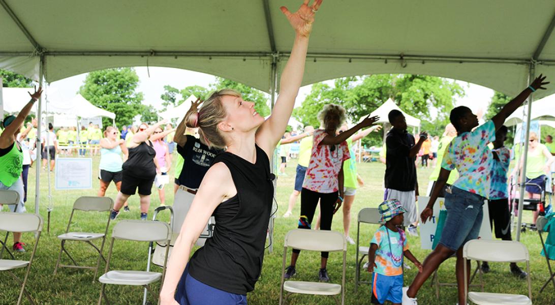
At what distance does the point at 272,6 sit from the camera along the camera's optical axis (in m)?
5.28

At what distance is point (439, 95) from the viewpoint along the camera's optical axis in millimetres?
33250

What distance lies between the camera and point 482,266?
6.09m

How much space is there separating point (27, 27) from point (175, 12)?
73.9 inches

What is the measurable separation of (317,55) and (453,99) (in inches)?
1232

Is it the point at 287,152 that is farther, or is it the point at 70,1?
the point at 287,152

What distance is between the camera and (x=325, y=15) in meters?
5.38

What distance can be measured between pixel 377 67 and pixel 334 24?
2.83 ft

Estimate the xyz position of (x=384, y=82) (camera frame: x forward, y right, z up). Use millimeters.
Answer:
(34438, 7435, 4857)

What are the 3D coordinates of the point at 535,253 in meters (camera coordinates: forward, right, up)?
(7.09, 3.70, -1.45)

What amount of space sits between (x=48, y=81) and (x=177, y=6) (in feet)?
7.31

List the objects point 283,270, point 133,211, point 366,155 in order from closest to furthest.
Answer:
point 283,270 → point 133,211 → point 366,155

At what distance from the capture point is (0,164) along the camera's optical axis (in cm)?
603

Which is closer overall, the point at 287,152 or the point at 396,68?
the point at 396,68

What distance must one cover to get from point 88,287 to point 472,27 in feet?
15.8

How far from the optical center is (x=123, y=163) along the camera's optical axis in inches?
319

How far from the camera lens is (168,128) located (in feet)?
48.4

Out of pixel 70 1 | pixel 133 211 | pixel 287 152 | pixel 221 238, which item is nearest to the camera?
pixel 221 238

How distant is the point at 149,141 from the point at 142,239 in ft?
14.6

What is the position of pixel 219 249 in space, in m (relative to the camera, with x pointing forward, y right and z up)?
(1.81, -0.21, -0.35)

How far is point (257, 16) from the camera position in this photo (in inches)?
214

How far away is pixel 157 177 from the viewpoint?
1009cm

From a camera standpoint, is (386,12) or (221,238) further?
(386,12)
